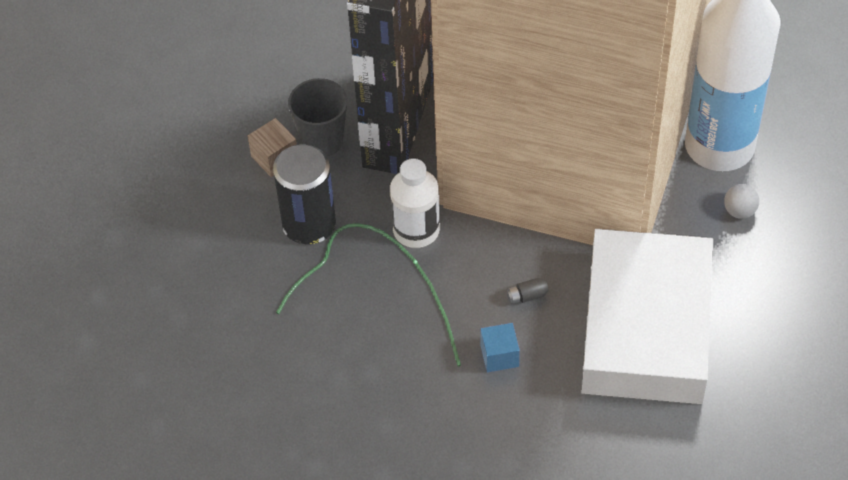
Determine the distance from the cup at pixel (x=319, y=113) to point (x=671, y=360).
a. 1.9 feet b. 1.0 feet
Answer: a. 1.9 feet
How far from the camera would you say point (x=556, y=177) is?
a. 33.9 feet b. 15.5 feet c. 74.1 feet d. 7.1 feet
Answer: d. 7.1 feet
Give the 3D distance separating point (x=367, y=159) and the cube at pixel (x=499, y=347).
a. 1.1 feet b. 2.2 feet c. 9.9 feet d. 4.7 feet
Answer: a. 1.1 feet
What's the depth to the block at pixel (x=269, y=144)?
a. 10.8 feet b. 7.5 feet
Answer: b. 7.5 feet
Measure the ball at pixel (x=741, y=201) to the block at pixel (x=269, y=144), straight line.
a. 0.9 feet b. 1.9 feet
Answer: b. 1.9 feet
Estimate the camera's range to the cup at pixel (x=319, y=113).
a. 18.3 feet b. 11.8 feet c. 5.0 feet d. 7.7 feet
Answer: d. 7.7 feet
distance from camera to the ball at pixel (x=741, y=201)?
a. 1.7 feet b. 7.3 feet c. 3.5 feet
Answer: b. 7.3 feet
